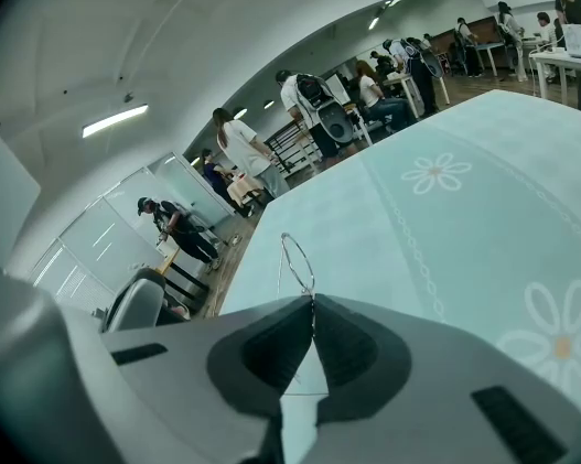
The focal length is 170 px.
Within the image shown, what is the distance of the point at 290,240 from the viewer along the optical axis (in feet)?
1.49

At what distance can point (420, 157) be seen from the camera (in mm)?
323

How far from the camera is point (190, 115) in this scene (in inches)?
120.38

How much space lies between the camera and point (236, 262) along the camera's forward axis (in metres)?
2.43

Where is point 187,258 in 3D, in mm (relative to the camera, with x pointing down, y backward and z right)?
(523, -2985, -1951)

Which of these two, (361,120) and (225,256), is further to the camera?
(225,256)

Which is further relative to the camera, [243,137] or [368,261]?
[243,137]

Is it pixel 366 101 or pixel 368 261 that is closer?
pixel 368 261

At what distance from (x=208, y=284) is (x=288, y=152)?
9.959 feet

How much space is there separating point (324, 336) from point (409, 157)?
476 mm

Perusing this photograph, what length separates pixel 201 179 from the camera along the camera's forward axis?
150.69 inches

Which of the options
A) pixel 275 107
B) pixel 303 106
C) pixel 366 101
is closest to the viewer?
pixel 303 106

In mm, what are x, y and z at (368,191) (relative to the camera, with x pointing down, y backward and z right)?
(-102, -381, 196)

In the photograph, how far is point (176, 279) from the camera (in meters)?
2.61

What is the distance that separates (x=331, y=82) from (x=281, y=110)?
2249 mm

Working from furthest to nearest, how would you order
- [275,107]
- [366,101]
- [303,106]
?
[275,107]
[366,101]
[303,106]

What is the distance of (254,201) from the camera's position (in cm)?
340.9

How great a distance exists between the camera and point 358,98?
6.600 ft

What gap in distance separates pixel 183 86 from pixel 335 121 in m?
3.65

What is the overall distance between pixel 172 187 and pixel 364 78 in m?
4.27

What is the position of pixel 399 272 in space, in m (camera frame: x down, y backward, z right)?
(0.063, -0.211, 0.158)

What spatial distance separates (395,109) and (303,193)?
7.601 feet

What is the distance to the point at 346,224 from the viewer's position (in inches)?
14.01
